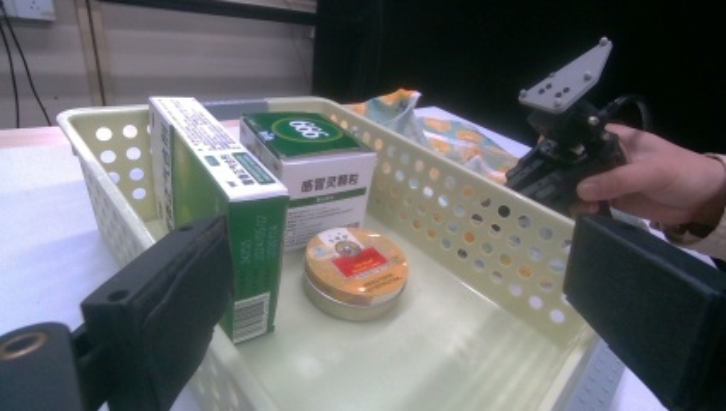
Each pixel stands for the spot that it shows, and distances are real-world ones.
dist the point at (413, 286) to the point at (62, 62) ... 1455 millimetres
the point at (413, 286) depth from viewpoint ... 273 millimetres
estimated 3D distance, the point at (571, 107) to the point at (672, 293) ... 244 millimetres
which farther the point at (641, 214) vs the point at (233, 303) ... the point at (641, 214)
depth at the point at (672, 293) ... 65 millimetres
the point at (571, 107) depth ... 271 millimetres
